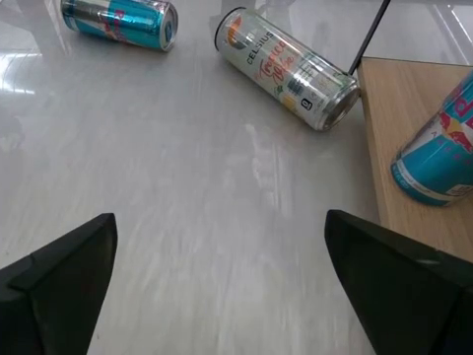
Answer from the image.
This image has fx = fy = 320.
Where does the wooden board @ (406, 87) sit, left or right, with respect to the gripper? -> Right.
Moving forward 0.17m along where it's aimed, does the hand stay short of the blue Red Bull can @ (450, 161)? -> No.
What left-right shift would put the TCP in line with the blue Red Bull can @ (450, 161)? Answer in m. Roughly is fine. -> Right 0.15m.
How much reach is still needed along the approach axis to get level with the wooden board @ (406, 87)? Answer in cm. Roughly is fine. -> 21cm.
